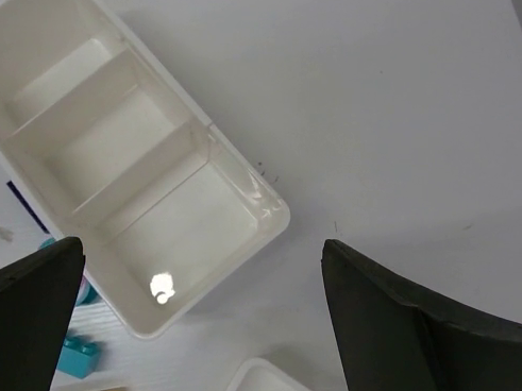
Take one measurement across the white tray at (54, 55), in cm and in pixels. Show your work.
Physical size ≈ 14.3 cm
Edge pixels: (32, 205), (177, 82)
Apparent size = √((177 − 32)² + (205 − 82)²) = 190 px
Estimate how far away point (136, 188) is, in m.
0.383
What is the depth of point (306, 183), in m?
0.398
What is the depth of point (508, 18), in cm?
43.0
